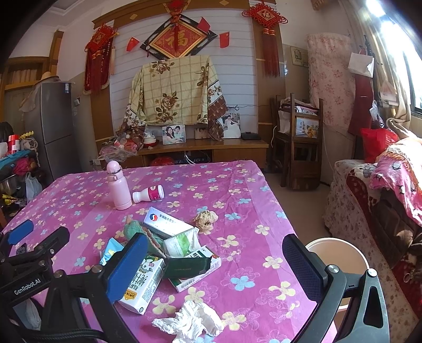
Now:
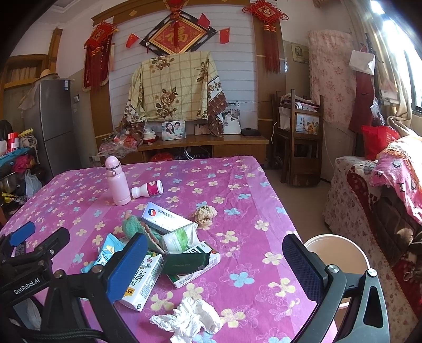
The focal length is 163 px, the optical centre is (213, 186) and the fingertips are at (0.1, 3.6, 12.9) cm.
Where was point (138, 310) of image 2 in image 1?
[141, 313]
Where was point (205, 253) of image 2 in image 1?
[206, 258]
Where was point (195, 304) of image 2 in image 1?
[196, 308]
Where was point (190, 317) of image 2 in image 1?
[192, 320]
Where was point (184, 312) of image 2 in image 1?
[186, 315]
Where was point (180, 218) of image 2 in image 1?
[181, 223]
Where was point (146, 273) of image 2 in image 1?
[148, 277]
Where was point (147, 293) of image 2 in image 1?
[149, 297]
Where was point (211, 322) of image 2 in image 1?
[213, 325]
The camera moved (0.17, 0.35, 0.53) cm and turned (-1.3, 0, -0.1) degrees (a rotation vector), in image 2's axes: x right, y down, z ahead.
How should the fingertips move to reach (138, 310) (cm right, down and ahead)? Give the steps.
Same point in image 1: (141, 313)
Lens distortion: too large to triangulate
Depth ≈ 19.0 cm
Right of the camera ≈ -12.5 cm
Down from the camera ≈ 20.7 cm
From the fingertips = (right, down, depth) - fingertips = (-12.5, 20.7, 19.0) - (0.1, 3.6, 12.9) = (-12.6, 17.1, 6.1) cm
Would closing now pinch that exact spot? no
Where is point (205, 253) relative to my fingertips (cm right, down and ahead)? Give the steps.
Same point in image 1: (206, 258)
Lens distortion: small
Without the rotation = (206, 258) rotated by (1.3, 0, 0.1) degrees = (206, 254)
Shift in x = 206 - 205 = 1 px, too small to triangulate
Depth ≈ 26.9 cm
Right of the camera ≈ -1.5 cm
Down from the camera ≈ 11.9 cm
From the fingertips = (right, down, depth) - fingertips = (-1.5, 11.9, 26.9) - (0.1, 3.6, 12.9) = (-1.6, 8.3, 14.0) cm
Would closing now pinch that exact spot? no
